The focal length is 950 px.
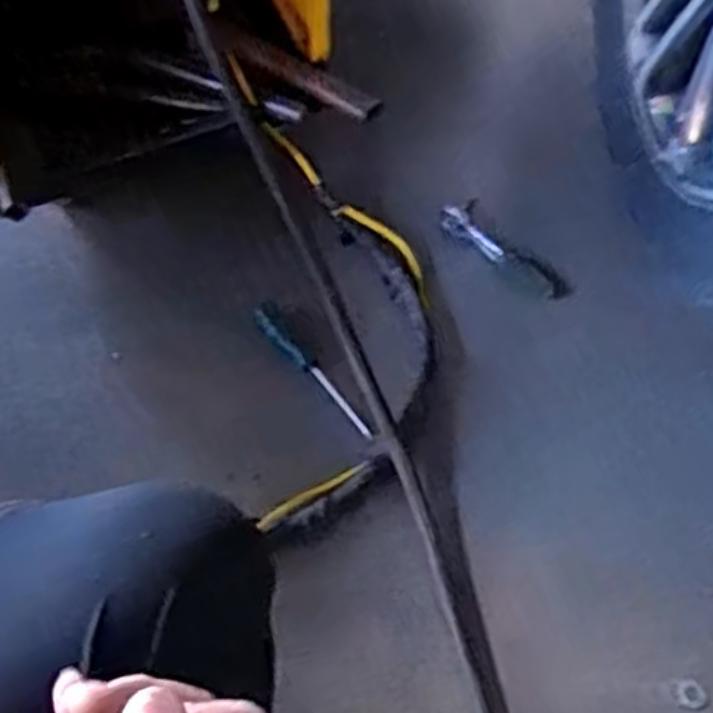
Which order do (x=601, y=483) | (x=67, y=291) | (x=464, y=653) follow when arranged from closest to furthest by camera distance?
1. (x=464, y=653)
2. (x=601, y=483)
3. (x=67, y=291)

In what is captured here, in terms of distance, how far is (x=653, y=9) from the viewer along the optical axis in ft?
3.124

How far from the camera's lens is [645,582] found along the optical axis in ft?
2.835

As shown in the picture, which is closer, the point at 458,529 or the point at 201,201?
the point at 458,529

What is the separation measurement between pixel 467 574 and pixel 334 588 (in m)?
0.121

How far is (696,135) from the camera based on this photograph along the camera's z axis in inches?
34.02

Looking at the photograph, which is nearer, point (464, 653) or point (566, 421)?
point (464, 653)

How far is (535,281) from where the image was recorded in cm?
100.8

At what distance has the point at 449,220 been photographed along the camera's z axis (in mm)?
1028

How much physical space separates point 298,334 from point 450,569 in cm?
29.1

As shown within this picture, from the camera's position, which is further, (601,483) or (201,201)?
(201,201)

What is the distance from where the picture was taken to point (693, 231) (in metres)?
0.836

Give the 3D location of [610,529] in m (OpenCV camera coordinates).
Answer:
(0.236, 0.162, 0.893)

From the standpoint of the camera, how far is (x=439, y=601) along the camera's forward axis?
848 millimetres

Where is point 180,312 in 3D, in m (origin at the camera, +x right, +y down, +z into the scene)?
(-0.189, -0.047, 1.014)

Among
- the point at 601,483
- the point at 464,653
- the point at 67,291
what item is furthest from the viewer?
the point at 67,291

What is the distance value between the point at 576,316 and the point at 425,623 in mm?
360

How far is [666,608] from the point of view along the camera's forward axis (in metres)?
0.848

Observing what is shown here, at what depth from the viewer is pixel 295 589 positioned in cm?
85.7

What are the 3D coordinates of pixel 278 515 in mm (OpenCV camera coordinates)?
(-73, 150, 883)

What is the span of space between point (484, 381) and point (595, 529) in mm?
179

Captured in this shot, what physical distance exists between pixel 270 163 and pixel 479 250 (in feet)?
0.801

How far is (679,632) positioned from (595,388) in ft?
0.814
